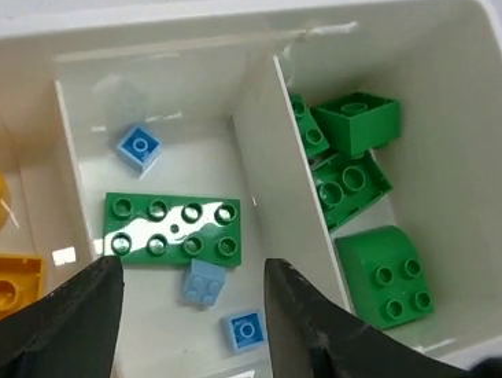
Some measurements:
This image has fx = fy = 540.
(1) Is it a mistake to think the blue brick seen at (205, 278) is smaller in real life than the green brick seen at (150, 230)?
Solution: no
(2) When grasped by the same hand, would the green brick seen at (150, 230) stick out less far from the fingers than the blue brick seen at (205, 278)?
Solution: no
